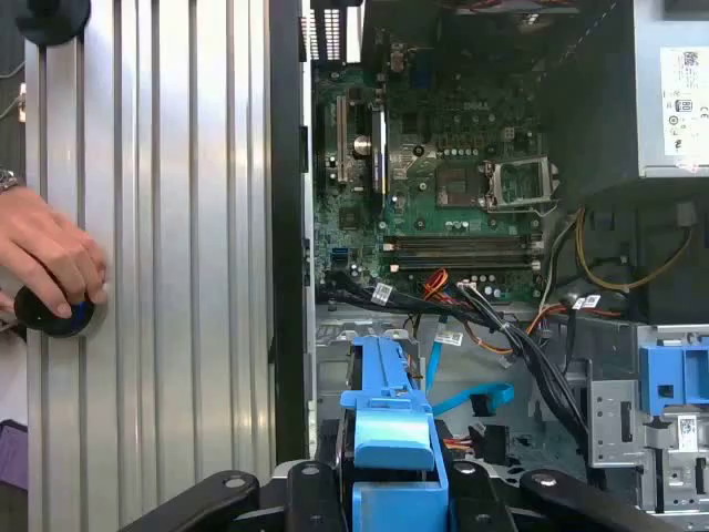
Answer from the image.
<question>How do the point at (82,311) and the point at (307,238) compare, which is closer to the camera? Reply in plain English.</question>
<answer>Looks like the point at (307,238).</answer>
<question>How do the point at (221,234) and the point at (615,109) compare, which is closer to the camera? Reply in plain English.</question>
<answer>Looks like the point at (615,109).</answer>
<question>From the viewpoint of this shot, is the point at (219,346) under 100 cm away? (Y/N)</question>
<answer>Y.</answer>
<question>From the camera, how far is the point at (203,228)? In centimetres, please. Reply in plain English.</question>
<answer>Approximately 46.4 cm.</answer>
